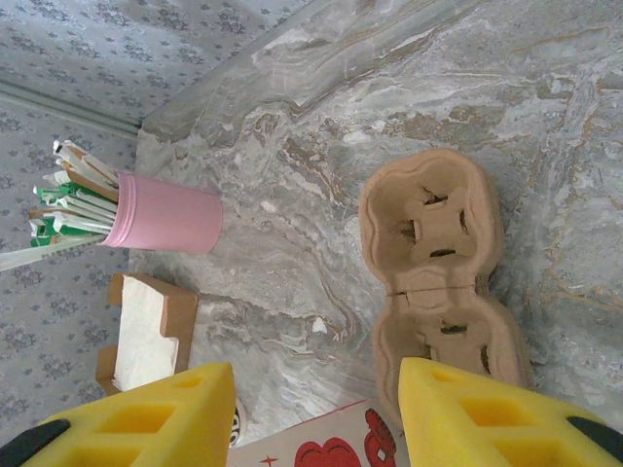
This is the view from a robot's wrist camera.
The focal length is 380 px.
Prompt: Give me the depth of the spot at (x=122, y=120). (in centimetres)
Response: approximately 86.7 centimetres

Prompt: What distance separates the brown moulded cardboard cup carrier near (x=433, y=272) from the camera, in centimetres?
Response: approximately 28.2 centimetres

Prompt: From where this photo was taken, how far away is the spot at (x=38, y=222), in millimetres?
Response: approximately 432 millimetres

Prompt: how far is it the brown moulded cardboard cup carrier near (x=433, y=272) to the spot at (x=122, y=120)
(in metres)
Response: approximately 0.840 metres

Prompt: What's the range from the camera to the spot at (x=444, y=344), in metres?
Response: approximately 0.310 metres

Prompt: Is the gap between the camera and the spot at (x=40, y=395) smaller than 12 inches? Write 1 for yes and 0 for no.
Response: 0

